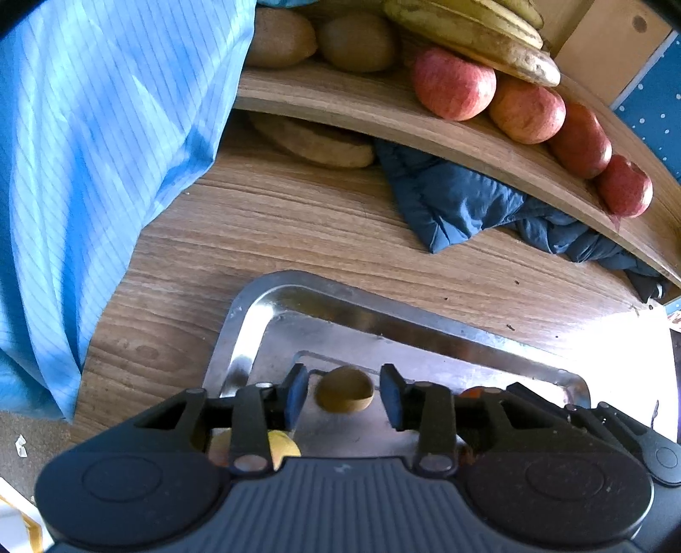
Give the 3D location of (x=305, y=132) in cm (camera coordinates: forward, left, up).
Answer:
(21.8, 2.9, 12.4)

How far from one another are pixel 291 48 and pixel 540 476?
0.255 metres

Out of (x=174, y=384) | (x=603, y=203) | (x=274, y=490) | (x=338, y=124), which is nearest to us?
(x=274, y=490)

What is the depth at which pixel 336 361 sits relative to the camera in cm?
18.7

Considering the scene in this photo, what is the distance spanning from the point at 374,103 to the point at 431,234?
107 mm

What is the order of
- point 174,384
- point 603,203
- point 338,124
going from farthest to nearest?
point 603,203, point 338,124, point 174,384

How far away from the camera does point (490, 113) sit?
0.210 metres

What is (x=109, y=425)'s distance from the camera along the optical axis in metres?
0.140

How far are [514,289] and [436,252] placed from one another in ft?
0.261

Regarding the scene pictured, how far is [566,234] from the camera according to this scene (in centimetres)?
25.2

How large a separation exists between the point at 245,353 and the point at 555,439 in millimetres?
155

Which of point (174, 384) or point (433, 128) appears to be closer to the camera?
point (174, 384)

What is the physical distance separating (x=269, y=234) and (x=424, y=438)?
0.176m

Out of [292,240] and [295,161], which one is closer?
[292,240]

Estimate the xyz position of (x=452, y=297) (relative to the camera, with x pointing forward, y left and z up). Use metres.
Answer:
(0.225, -0.081, -0.002)

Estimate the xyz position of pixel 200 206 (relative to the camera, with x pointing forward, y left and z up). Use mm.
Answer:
(207, 104, 65)

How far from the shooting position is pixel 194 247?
19.5cm

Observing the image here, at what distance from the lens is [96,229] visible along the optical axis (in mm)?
128

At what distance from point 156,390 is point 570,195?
13.51 inches

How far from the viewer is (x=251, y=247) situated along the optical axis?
0.204m

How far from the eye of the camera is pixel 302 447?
16.5 centimetres

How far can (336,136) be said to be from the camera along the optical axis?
221mm

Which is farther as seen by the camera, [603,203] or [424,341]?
[603,203]
